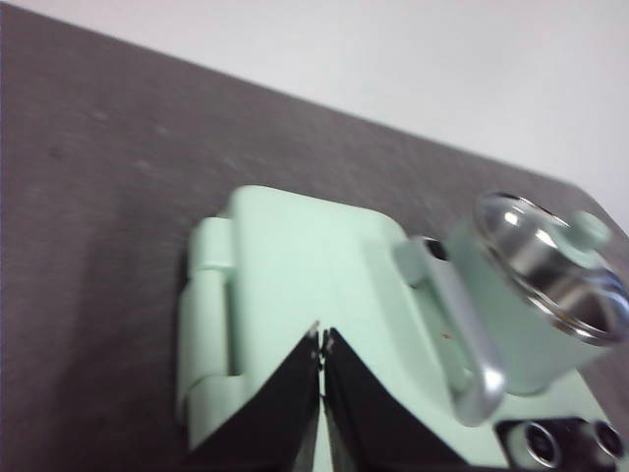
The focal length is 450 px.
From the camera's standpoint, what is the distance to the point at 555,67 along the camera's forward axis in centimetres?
79.6

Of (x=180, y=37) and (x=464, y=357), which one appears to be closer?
(x=464, y=357)

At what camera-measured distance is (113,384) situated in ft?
0.97

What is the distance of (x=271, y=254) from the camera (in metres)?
0.32

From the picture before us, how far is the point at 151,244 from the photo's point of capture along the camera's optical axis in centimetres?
38.8

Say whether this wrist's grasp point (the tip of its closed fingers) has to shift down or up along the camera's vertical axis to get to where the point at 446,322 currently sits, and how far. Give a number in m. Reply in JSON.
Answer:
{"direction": "down", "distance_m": 0.030}

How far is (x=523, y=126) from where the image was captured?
886mm

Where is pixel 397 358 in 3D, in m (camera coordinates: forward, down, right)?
(0.295, 0.081, 0.050)

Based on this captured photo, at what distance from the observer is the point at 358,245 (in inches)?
14.34

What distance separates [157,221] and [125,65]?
0.28 meters

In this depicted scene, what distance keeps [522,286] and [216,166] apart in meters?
0.34

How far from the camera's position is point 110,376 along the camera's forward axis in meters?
0.30

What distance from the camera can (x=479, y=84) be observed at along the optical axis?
2.587 ft

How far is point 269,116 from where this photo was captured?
64.1 centimetres

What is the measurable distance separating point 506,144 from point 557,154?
5.75 inches

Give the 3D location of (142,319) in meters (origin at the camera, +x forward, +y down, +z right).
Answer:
(0.335, 0.062, -0.135)

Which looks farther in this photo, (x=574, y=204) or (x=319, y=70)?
(x=574, y=204)

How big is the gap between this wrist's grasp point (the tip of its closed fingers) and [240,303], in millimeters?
169

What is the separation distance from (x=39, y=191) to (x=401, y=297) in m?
0.31

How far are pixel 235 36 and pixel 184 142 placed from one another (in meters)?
0.22

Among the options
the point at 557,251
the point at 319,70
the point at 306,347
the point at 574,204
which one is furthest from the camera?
the point at 574,204

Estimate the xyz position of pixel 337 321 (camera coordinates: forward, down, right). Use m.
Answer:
(0.296, 0.056, 0.010)

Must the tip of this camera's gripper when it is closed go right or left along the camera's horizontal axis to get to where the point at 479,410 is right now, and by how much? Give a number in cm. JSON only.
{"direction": "right", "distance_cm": 9.5}

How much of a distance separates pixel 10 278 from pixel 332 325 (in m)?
0.23

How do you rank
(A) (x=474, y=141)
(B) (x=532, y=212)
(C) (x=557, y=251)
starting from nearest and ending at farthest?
(C) (x=557, y=251), (B) (x=532, y=212), (A) (x=474, y=141)

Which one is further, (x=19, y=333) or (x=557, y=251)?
(x=557, y=251)

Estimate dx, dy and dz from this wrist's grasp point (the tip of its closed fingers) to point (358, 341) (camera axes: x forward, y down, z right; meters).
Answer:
(0.167, 0.039, 0.023)
